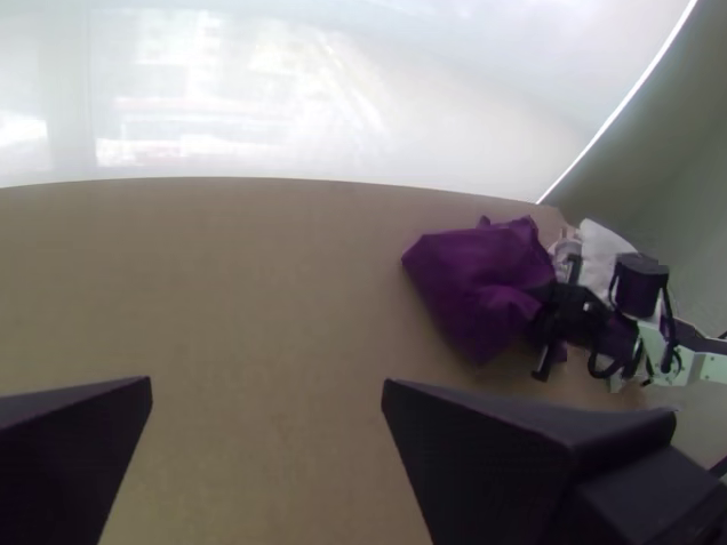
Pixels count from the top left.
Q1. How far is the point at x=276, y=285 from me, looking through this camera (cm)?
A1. Approximately 42.3 centimetres

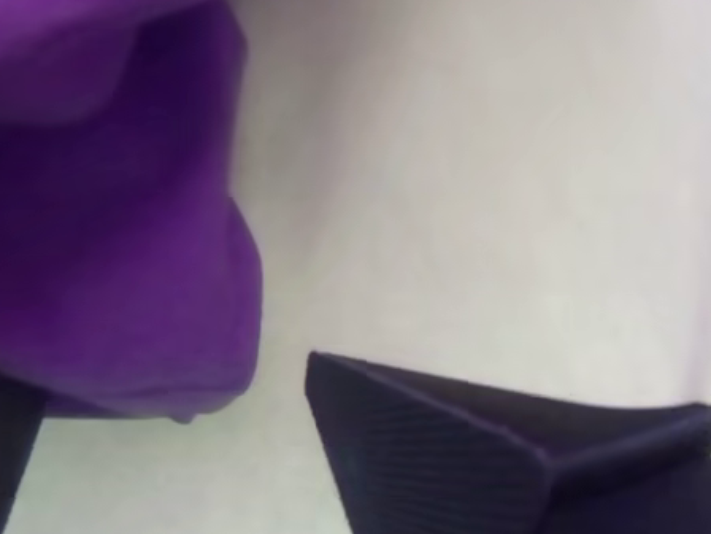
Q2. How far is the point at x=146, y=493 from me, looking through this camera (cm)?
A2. Approximately 11.8 centimetres

